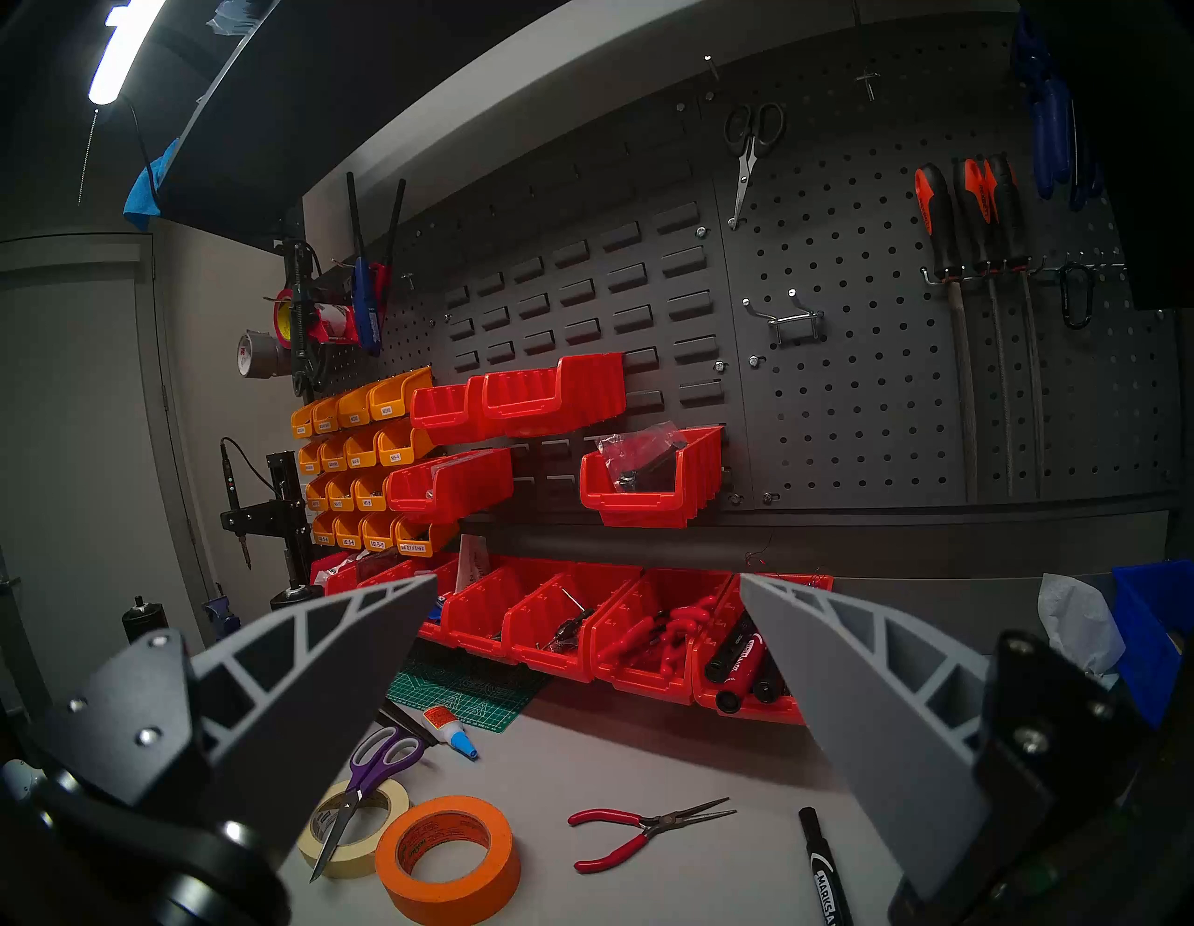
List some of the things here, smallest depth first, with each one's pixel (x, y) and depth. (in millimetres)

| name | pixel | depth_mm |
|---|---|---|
| orange tape roll | [475, 897] | 276 |
| beige masking tape roll | [356, 859] | 317 |
| red handled pliers | [651, 826] | 353 |
| black handled scissors | [750, 134] | 394 |
| red plastic bin | [698, 464] | 433 |
| red plastic bin | [728, 610] | 439 |
| purple handled scissors | [388, 751] | 446 |
| red plastic bin | [581, 391] | 464 |
| glue bottle | [448, 728] | 505 |
| red plastic bin | [450, 414] | 512 |
| red plastic bin | [532, 622] | 518 |
| red plastic bin | [665, 590] | 542 |
| red plastic bin | [473, 619] | 575 |
| red plastic bin | [449, 489] | 576 |
| green cutting mat | [483, 693] | 602 |
| red plastic bin | [444, 566] | 677 |
| orange plastic bin | [389, 398] | 741 |
| orange plastic bin | [396, 443] | 756 |

